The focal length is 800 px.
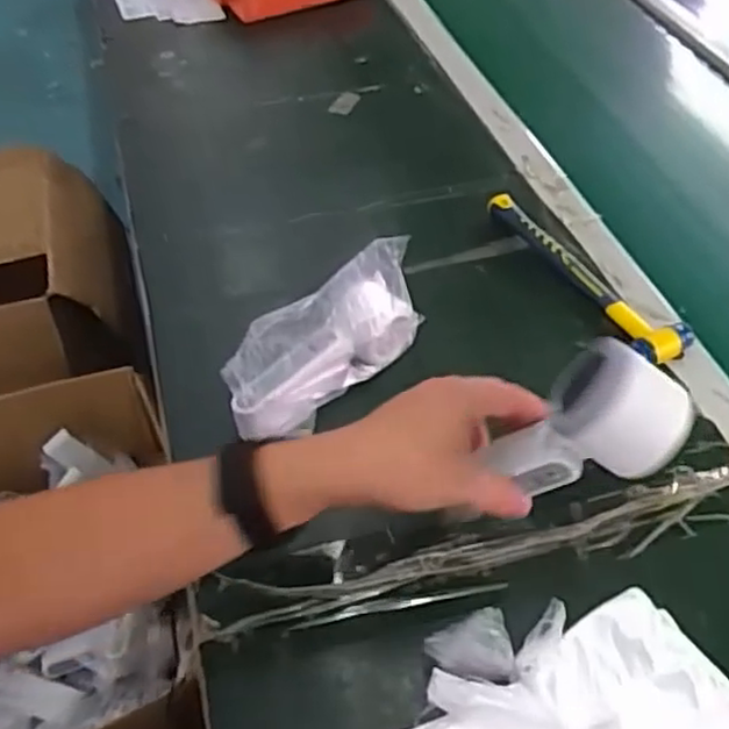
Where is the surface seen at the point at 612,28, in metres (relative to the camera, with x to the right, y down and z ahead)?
(0.453, -0.614, 1.460)

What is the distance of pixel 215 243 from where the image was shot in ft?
2.83

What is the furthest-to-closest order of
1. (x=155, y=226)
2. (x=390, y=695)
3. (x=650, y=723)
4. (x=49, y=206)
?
(x=49, y=206) → (x=155, y=226) → (x=390, y=695) → (x=650, y=723)

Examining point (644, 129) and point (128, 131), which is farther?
point (644, 129)

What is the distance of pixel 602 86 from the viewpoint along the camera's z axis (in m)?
1.55

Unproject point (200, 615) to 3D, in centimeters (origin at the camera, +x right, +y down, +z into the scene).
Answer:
(-10.6, 16.2, 51.7)

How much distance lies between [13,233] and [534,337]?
40.50 inches

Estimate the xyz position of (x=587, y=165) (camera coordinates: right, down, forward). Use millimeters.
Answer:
(464, -413, 1657)

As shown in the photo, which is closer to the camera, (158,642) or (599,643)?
(599,643)

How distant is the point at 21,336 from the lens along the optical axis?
122.1 centimetres

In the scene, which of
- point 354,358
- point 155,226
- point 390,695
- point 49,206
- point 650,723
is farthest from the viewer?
point 49,206

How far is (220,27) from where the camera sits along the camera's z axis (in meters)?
1.10

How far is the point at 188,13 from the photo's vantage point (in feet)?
3.73

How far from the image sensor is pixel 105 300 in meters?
1.39

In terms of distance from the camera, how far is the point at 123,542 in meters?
0.45

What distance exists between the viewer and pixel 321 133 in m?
0.91

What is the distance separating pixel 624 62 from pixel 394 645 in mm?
1309

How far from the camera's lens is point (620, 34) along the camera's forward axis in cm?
145.5

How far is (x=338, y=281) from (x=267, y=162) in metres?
0.32

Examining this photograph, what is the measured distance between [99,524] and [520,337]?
1.282ft

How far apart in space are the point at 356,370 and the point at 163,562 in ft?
0.76

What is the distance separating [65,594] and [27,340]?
866 millimetres

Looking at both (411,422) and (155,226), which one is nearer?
(411,422)
